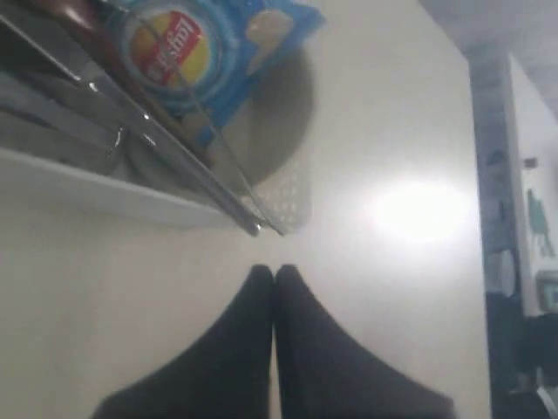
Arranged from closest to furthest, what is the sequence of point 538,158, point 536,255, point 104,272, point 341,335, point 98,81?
point 341,335, point 98,81, point 104,272, point 536,255, point 538,158

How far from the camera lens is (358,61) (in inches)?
22.53

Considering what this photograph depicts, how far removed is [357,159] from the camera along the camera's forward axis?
1.734 feet

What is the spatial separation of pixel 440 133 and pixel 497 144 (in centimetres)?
63.0

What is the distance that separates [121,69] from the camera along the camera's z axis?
0.690ft

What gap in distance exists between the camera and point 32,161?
0.510ft

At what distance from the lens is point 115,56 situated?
204mm

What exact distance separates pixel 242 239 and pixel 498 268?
95.7 centimetres

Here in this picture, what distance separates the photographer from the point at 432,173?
2.277 feet

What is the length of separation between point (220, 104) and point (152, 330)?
156 mm

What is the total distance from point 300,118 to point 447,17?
3.494ft

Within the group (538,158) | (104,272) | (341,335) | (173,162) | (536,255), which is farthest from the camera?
(538,158)

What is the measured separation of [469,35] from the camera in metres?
1.220

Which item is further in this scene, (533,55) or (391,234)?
(533,55)

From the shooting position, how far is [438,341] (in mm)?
615

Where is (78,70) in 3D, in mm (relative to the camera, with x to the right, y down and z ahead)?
(-79, -48, 172)

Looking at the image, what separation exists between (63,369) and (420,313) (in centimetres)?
47.0

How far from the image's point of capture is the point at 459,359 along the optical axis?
65.5 centimetres

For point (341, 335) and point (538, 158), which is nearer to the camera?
point (341, 335)

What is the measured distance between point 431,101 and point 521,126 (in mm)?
620

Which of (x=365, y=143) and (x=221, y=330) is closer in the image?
(x=221, y=330)

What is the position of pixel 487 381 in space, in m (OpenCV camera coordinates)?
(0.353, 0.321, 0.730)

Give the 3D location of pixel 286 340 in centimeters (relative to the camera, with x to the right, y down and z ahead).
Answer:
(0.2, 2.7, 7.8)
